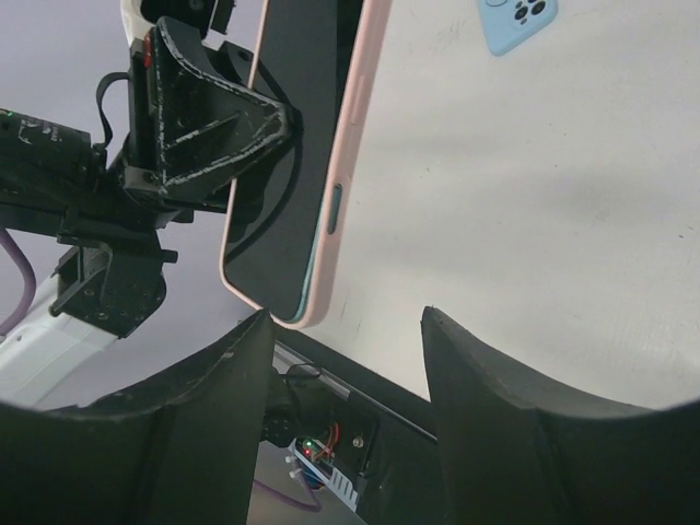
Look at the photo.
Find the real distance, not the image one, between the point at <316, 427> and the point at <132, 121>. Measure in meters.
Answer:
Approximately 0.439 meters.
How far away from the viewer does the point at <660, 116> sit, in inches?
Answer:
Approximately 14.4 inches.
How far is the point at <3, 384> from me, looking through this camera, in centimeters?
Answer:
Approximately 31.8 centimeters.
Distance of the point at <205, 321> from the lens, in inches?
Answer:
Approximately 31.7 inches.
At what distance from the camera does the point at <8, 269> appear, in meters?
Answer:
Approximately 0.587 meters.
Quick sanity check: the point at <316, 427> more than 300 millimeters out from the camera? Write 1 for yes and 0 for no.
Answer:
1
